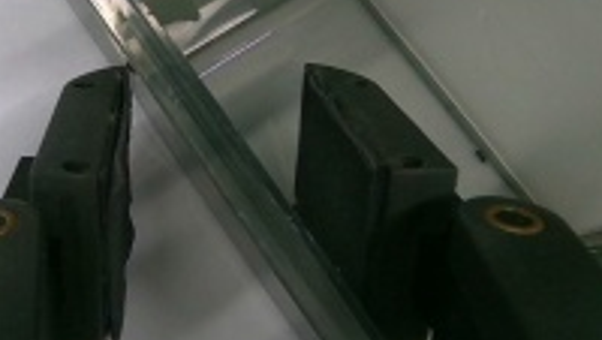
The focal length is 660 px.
The scene depth at point <215, 242> is 11cm.
From where the picture was taken, point <287, 118> is about 11cm away.
Point <133, 269> and point <287, 118> are 4cm apart.
Measured in 3D, the distance from point <103, 52> to point <215, 242> is 4cm.
